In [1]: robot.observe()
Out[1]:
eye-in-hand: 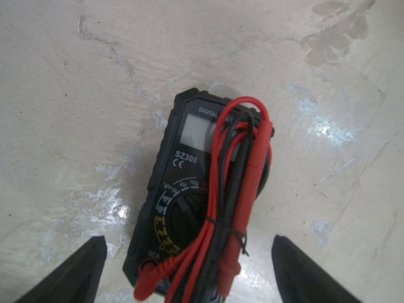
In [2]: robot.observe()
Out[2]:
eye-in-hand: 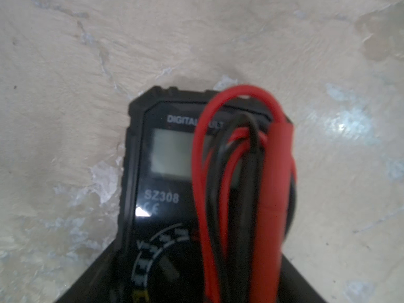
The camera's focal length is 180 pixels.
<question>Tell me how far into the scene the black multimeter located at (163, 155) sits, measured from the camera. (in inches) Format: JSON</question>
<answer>{"estimate_in": 2.8}</answer>
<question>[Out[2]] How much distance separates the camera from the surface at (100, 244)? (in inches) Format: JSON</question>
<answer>{"estimate_in": 3.7}</answer>
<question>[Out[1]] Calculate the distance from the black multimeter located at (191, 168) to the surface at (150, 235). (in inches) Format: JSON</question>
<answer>{"estimate_in": 1.8}</answer>
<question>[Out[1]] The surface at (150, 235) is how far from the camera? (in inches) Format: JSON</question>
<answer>{"estimate_in": 4.1}</answer>
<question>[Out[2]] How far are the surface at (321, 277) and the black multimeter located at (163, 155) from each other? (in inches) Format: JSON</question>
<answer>{"estimate_in": 4.2}</answer>
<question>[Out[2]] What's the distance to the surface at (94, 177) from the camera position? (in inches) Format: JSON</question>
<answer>{"estimate_in": 3.6}</answer>
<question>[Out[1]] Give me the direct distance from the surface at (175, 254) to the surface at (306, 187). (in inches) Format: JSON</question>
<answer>{"estimate_in": 4.2}</answer>
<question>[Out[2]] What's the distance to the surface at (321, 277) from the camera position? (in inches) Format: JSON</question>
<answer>{"estimate_in": 4.0}</answer>
